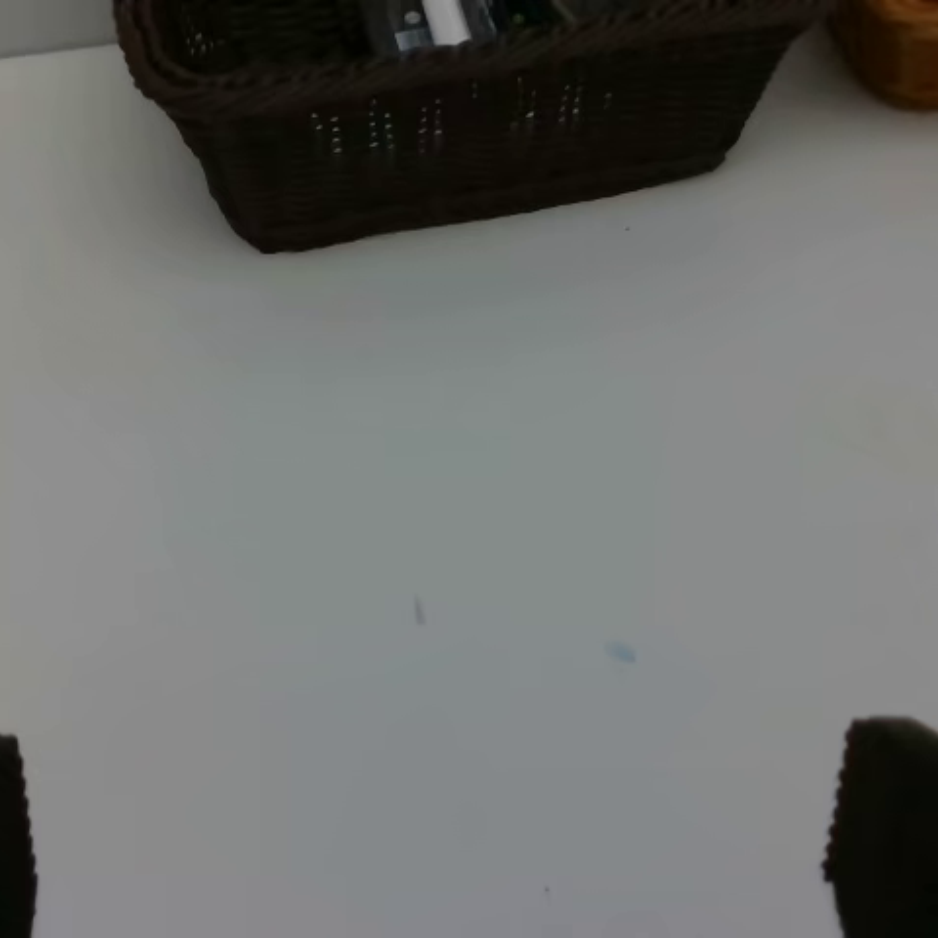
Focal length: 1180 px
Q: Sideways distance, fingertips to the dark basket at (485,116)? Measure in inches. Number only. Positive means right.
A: 1.4
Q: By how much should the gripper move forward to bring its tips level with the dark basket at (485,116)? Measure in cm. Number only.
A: 40.8
